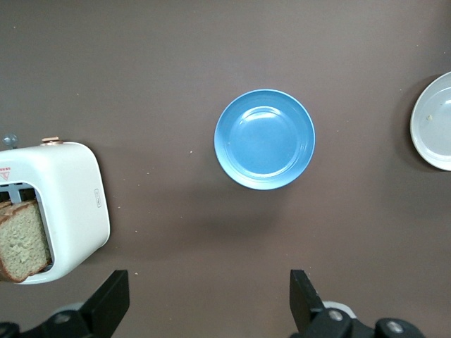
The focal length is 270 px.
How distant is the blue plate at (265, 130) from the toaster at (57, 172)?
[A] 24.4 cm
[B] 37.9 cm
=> B
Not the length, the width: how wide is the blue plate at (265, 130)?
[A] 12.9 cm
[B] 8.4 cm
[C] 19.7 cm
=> C
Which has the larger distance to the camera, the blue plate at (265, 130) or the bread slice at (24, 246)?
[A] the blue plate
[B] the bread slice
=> A
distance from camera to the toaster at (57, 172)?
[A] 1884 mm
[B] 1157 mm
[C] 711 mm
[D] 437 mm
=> D
